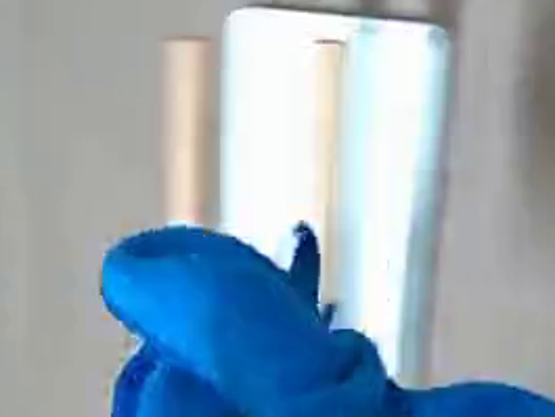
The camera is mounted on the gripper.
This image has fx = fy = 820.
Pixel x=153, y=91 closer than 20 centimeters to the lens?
No
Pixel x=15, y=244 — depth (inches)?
The range from the camera to pixel x=15, y=244 is 19.2 inches.
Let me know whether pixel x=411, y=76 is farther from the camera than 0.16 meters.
Yes
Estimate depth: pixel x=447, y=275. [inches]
From the lens, pixel x=447, y=275 is about 15.6 inches away.
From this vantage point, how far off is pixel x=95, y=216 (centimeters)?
From where the picture was taken, pixel x=95, y=216 is about 46.3 centimeters away.
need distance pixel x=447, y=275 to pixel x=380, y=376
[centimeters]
Pixel x=447, y=275 and pixel x=380, y=376 sit about 27.5 centimeters from each other.
